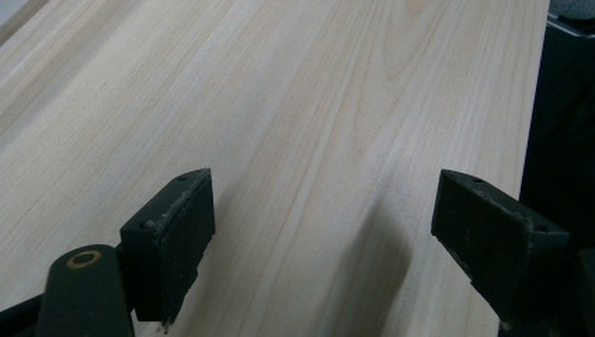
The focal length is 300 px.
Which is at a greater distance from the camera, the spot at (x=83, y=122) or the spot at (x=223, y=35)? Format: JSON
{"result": "spot at (x=223, y=35)"}
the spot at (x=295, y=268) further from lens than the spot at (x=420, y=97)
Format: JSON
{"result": false}
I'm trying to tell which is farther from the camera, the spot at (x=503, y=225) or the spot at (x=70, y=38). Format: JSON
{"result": "spot at (x=70, y=38)"}
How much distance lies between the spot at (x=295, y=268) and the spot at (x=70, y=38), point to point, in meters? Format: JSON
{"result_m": 0.130}
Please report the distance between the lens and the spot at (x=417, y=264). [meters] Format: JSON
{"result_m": 0.113}
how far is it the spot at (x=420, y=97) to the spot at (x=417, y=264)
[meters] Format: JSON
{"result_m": 0.073}
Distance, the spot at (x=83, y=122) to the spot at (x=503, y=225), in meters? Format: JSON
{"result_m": 0.138}
